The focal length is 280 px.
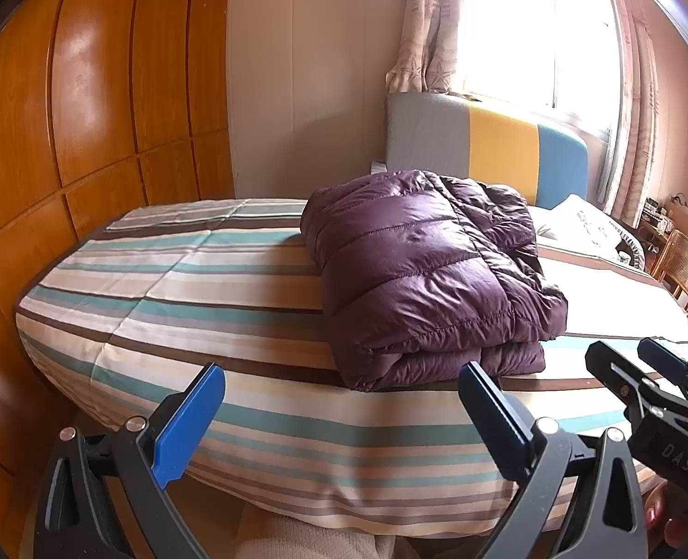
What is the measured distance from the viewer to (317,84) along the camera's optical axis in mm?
1282

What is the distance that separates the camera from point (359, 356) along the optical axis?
20.6 cm

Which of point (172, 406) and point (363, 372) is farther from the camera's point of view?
point (363, 372)

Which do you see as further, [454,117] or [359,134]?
[359,134]

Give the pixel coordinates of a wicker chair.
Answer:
(685, 268)

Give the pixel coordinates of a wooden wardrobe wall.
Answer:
(63, 139)

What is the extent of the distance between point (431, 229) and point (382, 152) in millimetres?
1359

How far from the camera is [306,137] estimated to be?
57.59 inches

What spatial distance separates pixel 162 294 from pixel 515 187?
4.623 feet

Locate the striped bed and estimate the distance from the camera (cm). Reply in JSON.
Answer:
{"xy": [201, 300], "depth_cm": 34.5}

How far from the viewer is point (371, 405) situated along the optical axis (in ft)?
0.755

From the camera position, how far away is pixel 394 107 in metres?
1.080

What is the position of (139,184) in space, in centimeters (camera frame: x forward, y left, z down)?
(87.5, 82.0, -38.9)

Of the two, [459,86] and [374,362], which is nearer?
[374,362]

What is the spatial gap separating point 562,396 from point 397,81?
1416 mm

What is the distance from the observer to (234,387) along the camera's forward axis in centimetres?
24.2

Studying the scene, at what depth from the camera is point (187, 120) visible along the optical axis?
1075 millimetres

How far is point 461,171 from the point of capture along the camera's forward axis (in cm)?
113.4

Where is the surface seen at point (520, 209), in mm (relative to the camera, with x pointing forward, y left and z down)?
(305, -226, -90)

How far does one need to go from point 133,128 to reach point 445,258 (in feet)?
3.900
